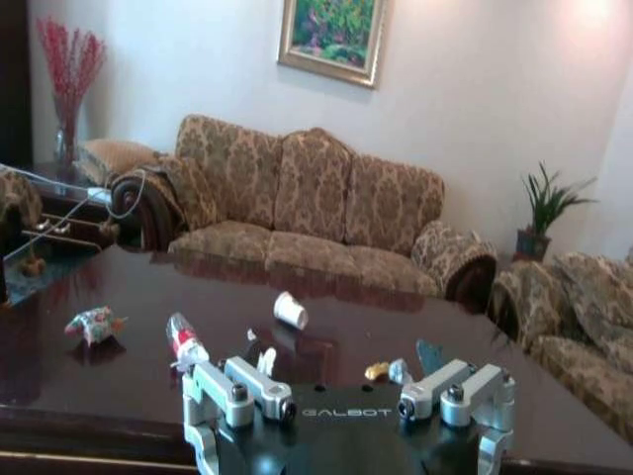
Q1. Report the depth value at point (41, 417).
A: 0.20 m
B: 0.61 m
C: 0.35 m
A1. B

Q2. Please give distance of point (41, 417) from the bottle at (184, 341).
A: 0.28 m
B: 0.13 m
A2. A

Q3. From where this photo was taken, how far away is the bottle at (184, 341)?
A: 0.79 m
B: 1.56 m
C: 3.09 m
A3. A

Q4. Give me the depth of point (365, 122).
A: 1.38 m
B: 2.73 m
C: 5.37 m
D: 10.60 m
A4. B

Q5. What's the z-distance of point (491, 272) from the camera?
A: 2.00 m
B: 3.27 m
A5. A

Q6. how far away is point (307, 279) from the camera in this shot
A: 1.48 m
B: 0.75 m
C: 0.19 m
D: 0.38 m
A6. A

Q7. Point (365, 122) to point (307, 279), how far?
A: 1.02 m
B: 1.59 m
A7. B

